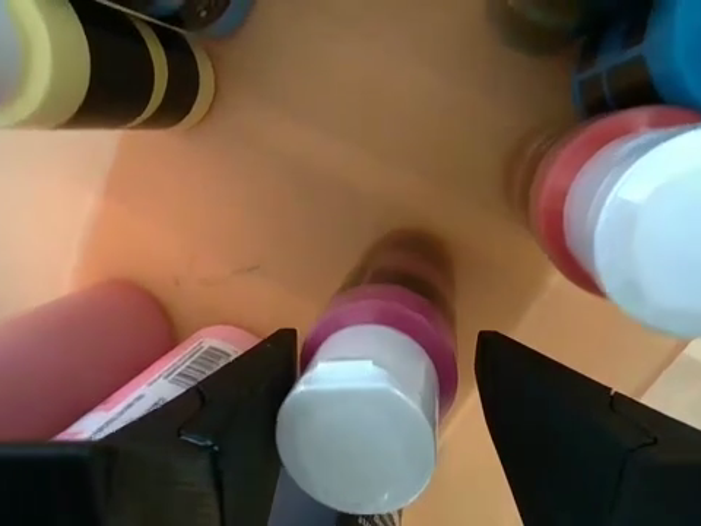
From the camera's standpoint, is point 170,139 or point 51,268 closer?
point 170,139

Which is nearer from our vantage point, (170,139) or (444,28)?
(444,28)

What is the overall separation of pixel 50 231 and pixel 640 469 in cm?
21.9

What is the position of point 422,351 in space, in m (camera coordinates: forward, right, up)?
(0.091, 0.014, -0.017)

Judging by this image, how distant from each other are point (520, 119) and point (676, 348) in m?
0.092

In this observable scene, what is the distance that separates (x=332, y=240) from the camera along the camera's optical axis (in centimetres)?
17.2

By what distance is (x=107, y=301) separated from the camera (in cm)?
17.4

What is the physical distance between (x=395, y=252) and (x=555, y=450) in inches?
3.98

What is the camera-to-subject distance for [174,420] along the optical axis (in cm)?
6.3

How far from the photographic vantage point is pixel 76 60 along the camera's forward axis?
10.3 cm

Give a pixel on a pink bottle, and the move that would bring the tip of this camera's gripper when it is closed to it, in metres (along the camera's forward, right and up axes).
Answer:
(32, 371), offset (0.025, -0.101, -0.012)

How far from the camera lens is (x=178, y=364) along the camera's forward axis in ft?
0.498

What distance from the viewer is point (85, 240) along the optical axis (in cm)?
19.5

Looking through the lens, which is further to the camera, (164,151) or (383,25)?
(164,151)

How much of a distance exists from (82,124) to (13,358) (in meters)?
0.071

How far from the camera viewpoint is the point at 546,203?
84 millimetres

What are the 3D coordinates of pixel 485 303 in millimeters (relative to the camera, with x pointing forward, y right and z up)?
(167, 47, -14)

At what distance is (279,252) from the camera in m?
0.178

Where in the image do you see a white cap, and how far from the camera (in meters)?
[359, 417], 0.073 meters
